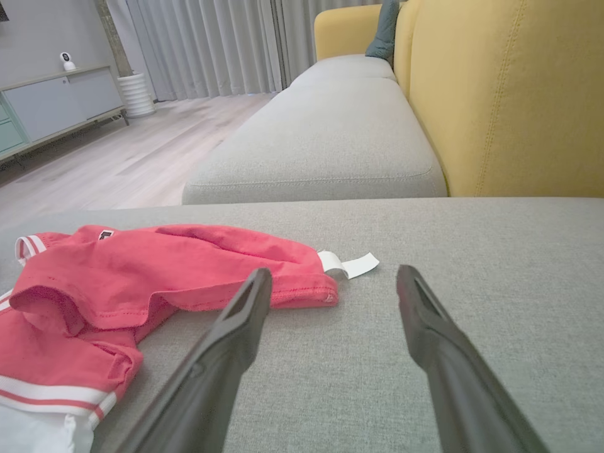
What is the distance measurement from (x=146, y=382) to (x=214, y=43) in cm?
397.5

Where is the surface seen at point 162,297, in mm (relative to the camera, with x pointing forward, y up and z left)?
(256, -58, 112)

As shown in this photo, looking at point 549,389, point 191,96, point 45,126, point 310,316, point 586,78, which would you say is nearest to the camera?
point 549,389

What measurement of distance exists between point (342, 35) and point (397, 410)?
2823mm

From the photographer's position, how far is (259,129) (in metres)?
0.84

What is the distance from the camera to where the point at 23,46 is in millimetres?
2444

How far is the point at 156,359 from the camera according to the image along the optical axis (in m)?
0.24

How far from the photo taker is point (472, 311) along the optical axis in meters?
0.23

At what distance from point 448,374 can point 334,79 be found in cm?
157.0

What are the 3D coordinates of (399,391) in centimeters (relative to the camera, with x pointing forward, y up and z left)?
(18.7, -10.7, -6.3)

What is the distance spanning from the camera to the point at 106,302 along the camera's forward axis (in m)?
0.25

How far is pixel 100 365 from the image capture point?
21.4 cm

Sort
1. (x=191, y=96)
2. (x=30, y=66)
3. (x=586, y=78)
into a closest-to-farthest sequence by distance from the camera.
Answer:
(x=586, y=78) < (x=30, y=66) < (x=191, y=96)

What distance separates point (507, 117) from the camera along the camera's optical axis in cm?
44.4

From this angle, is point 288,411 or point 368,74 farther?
point 368,74

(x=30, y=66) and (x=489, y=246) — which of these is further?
(x=30, y=66)

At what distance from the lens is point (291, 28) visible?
3.33 m

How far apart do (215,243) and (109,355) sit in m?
0.12

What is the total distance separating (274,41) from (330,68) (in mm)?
1823

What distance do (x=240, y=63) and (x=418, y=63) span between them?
2.94 m

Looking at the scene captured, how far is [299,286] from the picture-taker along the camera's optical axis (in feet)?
0.81

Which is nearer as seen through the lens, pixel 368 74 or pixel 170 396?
pixel 170 396

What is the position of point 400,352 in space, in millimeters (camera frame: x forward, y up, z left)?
(209, -90, -70)
